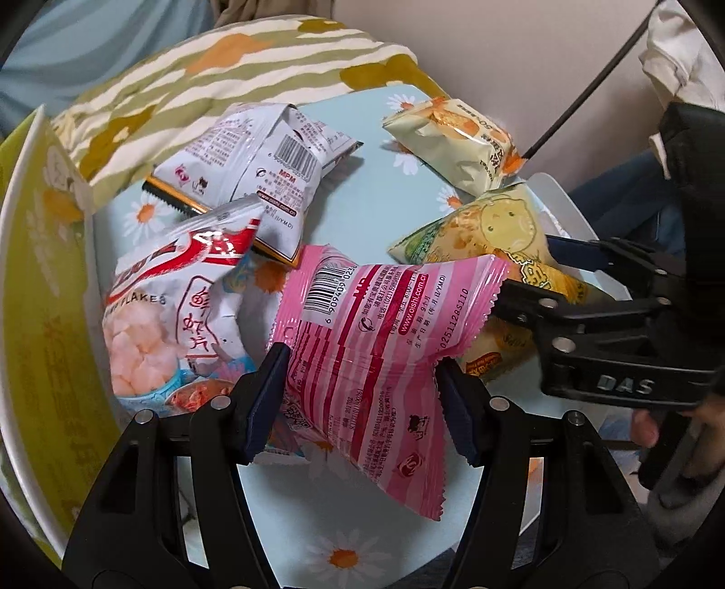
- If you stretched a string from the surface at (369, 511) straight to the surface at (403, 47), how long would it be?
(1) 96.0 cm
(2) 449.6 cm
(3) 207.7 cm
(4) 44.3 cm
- (1) 96.0 cm
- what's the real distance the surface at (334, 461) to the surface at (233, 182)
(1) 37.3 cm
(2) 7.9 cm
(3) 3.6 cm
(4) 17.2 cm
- (4) 17.2 cm
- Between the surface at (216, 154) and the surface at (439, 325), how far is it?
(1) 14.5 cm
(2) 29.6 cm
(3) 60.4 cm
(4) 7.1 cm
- (1) 14.5 cm
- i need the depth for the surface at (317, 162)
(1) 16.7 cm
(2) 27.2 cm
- (1) 16.7 cm
